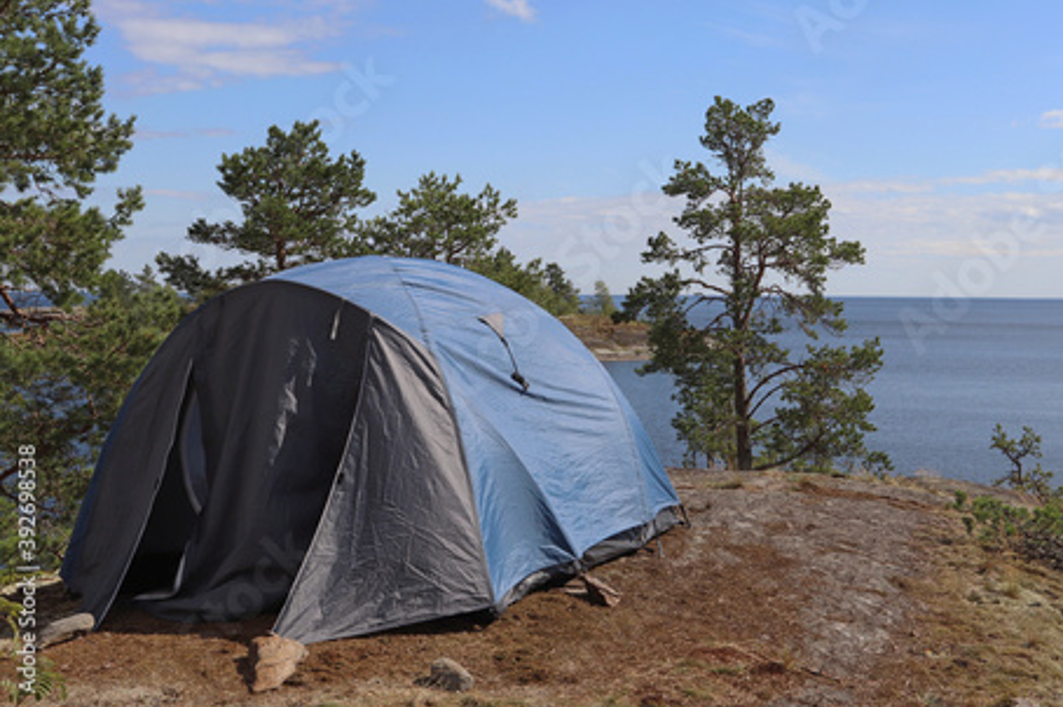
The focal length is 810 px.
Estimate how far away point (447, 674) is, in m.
5.062
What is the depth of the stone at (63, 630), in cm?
565.6
